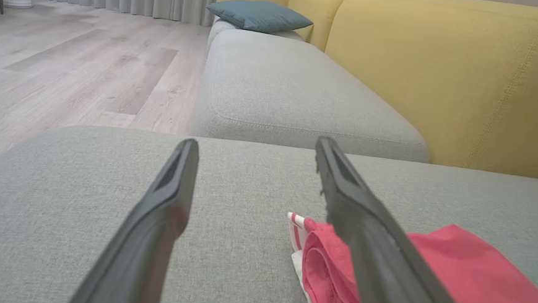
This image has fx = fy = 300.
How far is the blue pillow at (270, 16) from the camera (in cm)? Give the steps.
True size: about 56.0 cm
Opposite edges: (215, 14), (308, 18)
Apparent size = sqrt((308 - 215)^2 + (18 - 14)^2) = 93 px
Distance from the camera = focal length * true size / apparent size = 300 * 56.0 / 93 = 180.6 cm
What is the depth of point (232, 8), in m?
1.755
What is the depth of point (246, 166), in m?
0.409
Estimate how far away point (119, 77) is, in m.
1.640
